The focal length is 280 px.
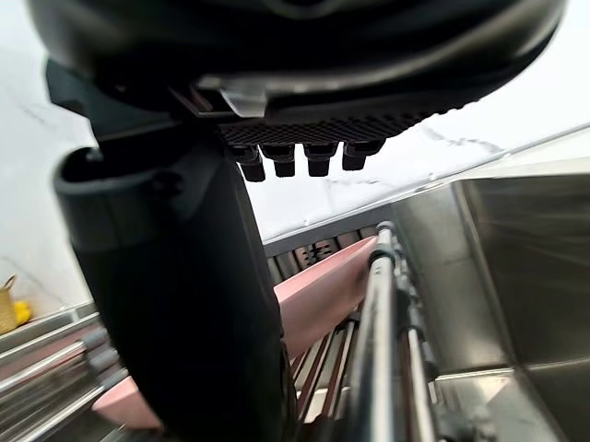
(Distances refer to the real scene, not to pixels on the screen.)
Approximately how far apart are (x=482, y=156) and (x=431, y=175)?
0.214 feet

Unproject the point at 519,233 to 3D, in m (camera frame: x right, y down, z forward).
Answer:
(0.146, 0.005, 0.186)

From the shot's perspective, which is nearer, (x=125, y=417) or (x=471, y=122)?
(x=125, y=417)

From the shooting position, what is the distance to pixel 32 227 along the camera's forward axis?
677mm

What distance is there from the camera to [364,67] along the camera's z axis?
54mm

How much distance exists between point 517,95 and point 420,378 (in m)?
0.432

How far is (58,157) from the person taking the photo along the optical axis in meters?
0.616

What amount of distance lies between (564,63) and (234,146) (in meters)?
0.460

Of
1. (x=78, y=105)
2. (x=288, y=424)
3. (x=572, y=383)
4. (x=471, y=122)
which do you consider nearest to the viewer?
(x=78, y=105)

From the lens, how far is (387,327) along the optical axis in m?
0.062

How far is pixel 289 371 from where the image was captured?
0.081 m

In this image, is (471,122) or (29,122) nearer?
(471,122)

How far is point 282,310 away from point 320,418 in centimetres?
5.2

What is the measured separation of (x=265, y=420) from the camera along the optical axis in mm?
72

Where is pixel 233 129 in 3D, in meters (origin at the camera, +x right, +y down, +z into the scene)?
(-0.018, -0.025, 0.074)

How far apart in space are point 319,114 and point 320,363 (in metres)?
0.171

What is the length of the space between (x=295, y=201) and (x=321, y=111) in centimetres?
39.1

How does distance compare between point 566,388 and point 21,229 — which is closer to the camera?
point 566,388

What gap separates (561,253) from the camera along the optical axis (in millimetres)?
176

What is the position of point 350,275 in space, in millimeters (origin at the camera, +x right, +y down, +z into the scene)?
(24, 24, 132)

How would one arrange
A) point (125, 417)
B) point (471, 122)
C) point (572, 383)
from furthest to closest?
point (471, 122)
point (572, 383)
point (125, 417)

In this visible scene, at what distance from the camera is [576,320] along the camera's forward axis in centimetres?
20.7

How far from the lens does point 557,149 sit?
0.333 m
